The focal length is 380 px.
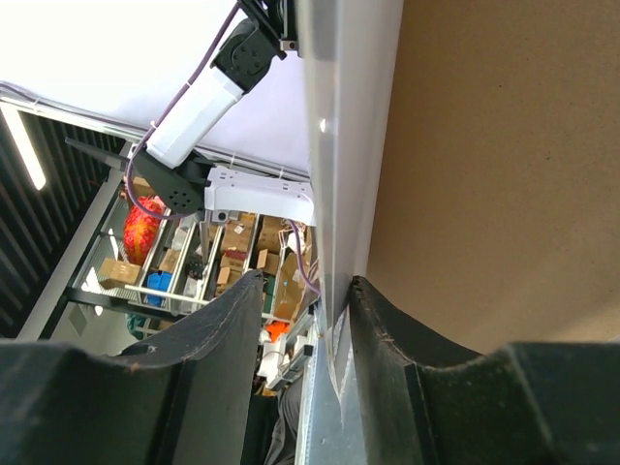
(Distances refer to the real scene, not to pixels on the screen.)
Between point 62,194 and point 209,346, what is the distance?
473.3 centimetres

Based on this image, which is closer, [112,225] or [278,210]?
[278,210]

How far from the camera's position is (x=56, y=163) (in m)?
3.720

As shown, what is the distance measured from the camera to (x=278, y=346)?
1309 millimetres

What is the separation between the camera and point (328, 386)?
820 millimetres

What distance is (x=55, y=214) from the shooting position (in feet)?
13.066

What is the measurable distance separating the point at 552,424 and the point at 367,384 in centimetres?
7.1

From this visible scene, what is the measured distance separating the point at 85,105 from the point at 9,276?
3.503 m

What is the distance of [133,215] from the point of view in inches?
162.43

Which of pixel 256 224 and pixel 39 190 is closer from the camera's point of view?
pixel 39 190

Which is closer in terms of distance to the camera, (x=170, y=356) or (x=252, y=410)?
(x=170, y=356)

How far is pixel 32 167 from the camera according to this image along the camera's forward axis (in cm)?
333.8

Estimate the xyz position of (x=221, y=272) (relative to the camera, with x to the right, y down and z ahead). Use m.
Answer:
(-0.993, 0.448, 4.186)

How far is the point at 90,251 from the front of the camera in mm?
4321

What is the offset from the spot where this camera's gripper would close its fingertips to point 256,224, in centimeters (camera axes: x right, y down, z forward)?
(-64.1, -10.9, 429.3)

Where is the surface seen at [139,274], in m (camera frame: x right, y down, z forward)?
(-1.780, 0.439, 3.899)

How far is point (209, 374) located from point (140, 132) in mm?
1006

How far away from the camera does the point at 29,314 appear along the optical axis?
3.894 metres

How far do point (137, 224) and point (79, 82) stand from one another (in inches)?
136.42

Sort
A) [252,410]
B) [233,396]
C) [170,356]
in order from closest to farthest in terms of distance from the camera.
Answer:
[170,356], [233,396], [252,410]

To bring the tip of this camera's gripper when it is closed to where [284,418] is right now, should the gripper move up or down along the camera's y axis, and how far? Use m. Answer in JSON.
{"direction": "down", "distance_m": 0.565}

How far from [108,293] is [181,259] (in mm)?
911

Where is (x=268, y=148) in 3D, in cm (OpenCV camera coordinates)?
(-11.2, -21.9, 99.8)

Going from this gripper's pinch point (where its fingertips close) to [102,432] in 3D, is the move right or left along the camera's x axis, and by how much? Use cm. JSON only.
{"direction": "left", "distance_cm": 2.1}

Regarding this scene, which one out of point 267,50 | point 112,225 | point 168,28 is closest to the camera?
point 267,50

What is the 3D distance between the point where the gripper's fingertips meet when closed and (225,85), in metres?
0.408

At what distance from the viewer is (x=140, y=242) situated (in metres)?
3.988
